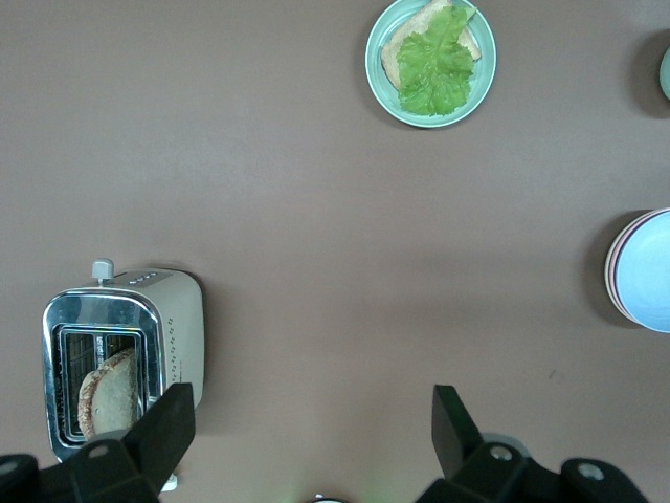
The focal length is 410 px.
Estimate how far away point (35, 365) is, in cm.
68.9
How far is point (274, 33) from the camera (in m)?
0.62
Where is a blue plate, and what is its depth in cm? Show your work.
Position in the image: (643, 264)
Endpoints: (642, 223), (642, 325)
Size in the image = 325 - 223 = 102 px
True size ≈ 16.3 cm
Distance from the camera = focal length · true size / size in the image = 410 · 16.3 / 102 = 65.5 cm
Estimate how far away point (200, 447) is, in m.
0.71
